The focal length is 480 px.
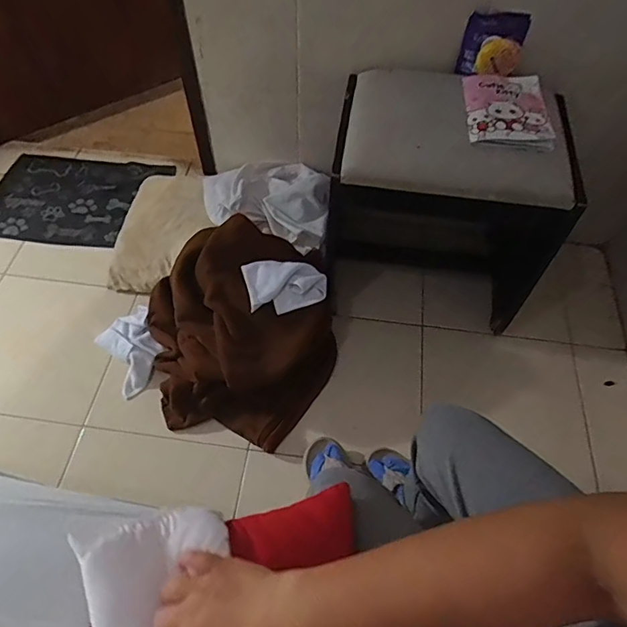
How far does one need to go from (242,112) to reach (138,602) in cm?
113.2

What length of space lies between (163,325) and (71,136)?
98.0cm

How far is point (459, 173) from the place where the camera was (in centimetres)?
102.3

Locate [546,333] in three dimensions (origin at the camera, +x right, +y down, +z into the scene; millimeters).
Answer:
(621, 55, 1284)

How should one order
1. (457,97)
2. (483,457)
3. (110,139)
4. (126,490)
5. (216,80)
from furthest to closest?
1. (110,139)
2. (216,80)
3. (126,490)
4. (457,97)
5. (483,457)

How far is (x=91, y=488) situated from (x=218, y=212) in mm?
720

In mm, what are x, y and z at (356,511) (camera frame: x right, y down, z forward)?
(47, 219, 532)

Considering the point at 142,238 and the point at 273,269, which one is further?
the point at 142,238

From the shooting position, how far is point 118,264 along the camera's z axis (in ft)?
4.298

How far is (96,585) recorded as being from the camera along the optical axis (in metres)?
0.406

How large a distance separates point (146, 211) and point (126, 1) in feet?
2.445

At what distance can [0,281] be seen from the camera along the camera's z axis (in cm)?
132.8

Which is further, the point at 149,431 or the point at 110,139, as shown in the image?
the point at 110,139

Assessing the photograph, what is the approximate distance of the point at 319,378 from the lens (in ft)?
3.683

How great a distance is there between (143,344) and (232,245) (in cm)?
35.8

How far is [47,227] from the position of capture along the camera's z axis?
1.433 m

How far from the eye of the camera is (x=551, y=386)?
1.208 m

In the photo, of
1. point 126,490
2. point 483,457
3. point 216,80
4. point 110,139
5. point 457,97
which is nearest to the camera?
point 483,457

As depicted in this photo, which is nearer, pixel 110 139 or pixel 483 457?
pixel 483 457

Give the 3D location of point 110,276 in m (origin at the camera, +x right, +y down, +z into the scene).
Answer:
(-0.555, -0.100, 1.317)

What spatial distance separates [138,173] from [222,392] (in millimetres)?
826

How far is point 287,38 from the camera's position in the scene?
1.060 metres

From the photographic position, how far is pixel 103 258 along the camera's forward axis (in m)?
1.365
